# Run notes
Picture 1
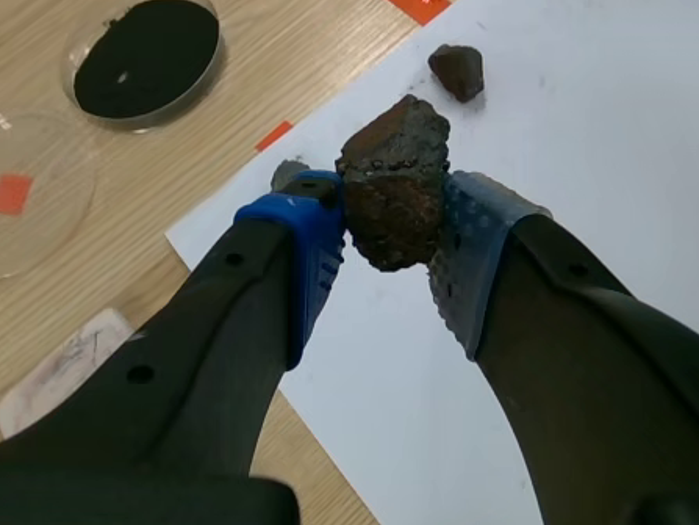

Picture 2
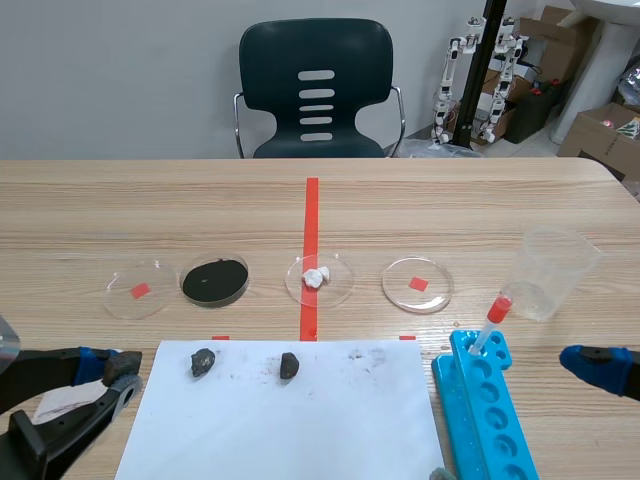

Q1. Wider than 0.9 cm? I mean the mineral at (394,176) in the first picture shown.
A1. yes

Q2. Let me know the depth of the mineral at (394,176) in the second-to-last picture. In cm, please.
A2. 12.3 cm

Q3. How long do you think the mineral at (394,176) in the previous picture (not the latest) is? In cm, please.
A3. 3.5 cm

